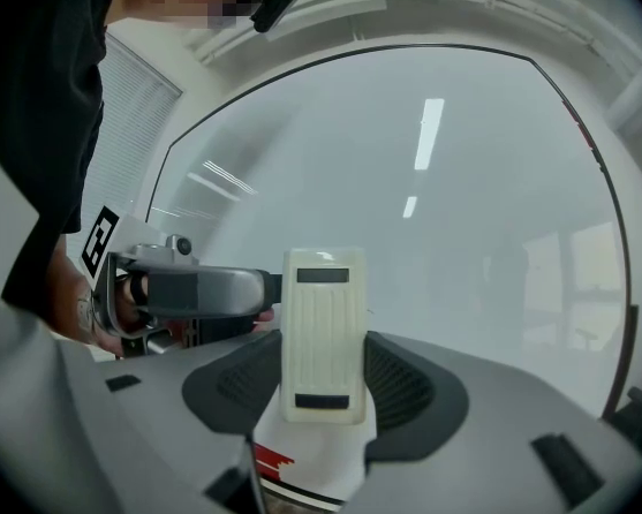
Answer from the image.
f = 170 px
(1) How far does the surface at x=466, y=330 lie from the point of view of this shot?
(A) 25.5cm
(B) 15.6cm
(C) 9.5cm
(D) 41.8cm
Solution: B
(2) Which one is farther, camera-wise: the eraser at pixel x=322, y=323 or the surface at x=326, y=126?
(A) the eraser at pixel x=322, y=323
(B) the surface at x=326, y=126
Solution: B
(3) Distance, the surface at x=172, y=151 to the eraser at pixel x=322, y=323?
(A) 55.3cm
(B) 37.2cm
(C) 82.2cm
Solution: C
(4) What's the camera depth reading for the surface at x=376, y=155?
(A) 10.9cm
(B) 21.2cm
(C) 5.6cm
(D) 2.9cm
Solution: B
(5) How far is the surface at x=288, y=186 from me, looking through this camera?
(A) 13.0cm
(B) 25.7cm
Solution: B
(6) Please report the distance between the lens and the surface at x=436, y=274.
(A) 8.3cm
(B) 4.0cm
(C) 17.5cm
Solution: C
